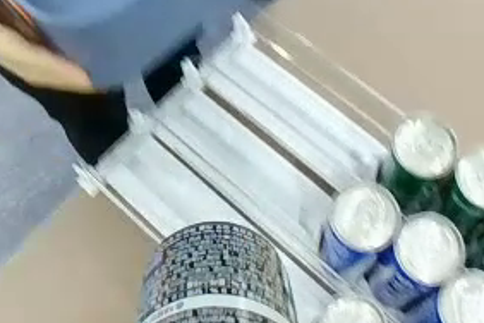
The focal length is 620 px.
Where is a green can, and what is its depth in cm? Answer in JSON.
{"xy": [419, 162], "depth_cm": 44.8}
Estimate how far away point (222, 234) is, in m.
0.178
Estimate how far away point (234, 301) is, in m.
0.147
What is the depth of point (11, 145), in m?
1.645
